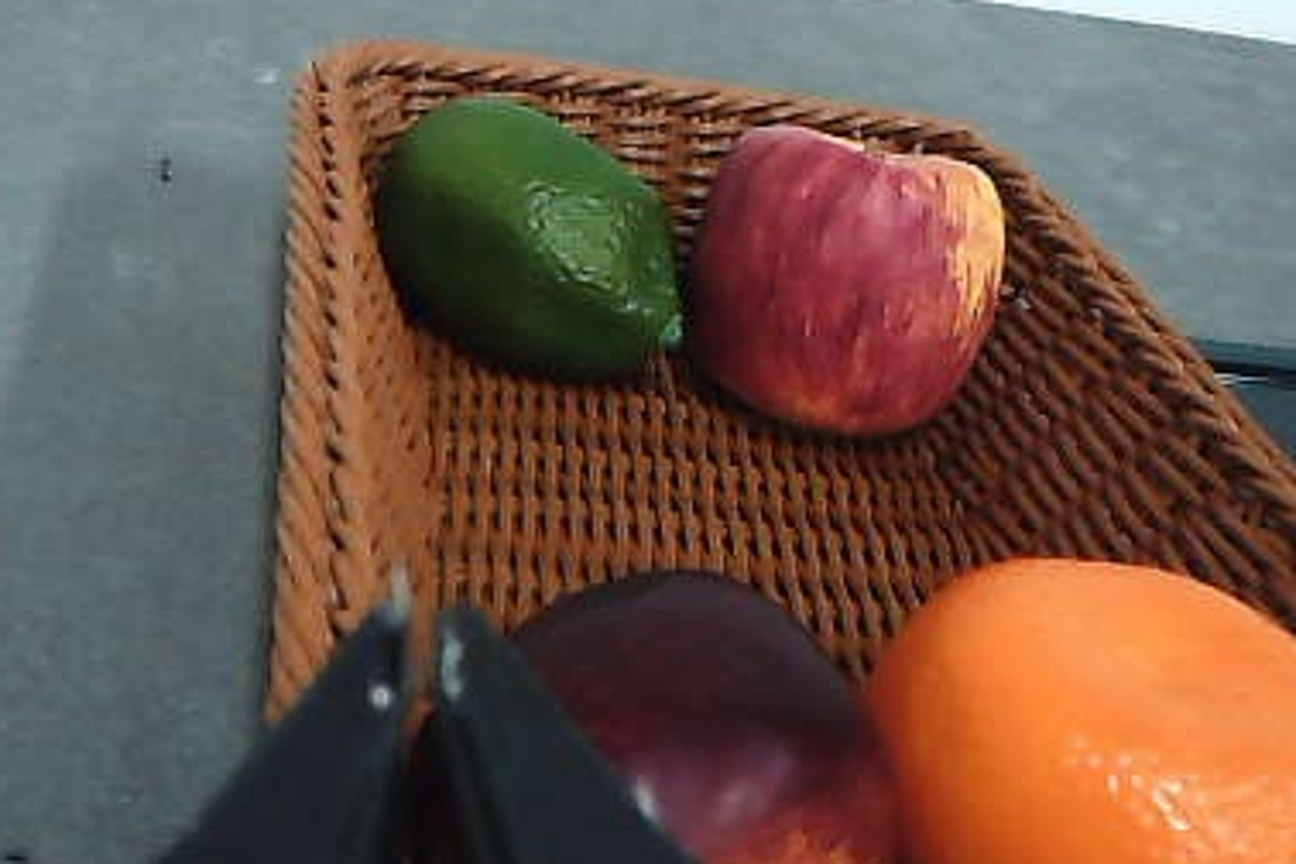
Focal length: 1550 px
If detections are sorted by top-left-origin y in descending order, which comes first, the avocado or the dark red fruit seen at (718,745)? The dark red fruit
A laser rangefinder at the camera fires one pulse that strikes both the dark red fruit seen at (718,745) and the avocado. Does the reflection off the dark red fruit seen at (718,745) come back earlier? Yes
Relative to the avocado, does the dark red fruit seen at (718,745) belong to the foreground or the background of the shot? The foreground
